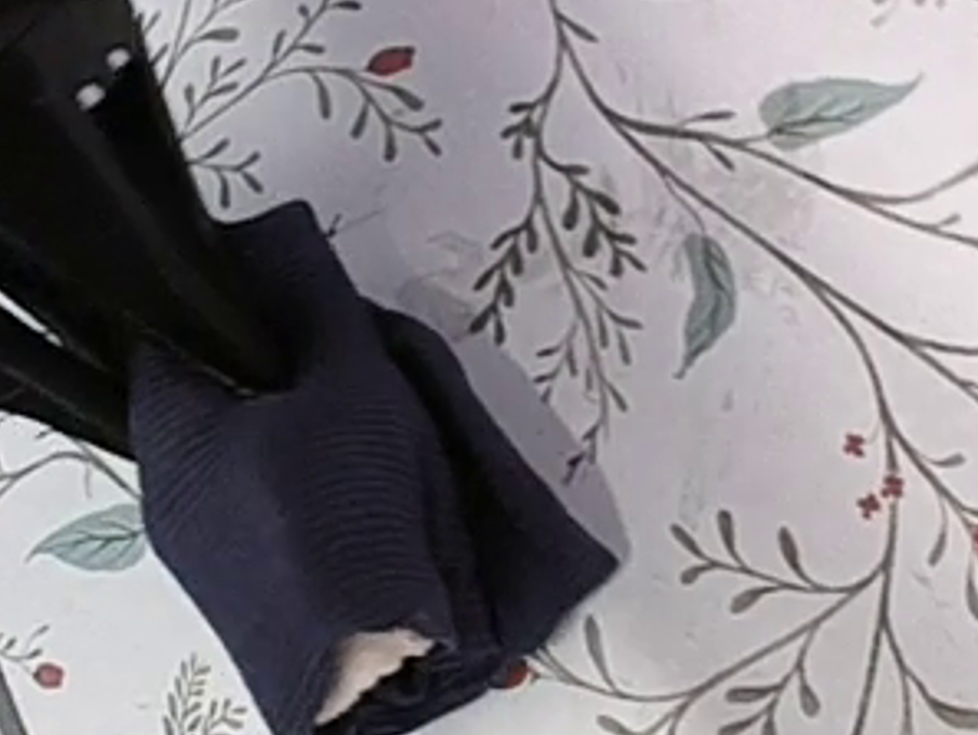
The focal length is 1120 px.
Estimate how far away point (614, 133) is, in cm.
21.4
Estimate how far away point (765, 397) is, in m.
0.18
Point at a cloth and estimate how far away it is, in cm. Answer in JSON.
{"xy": [373, 552], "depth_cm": 16.3}
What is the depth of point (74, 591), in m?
0.24
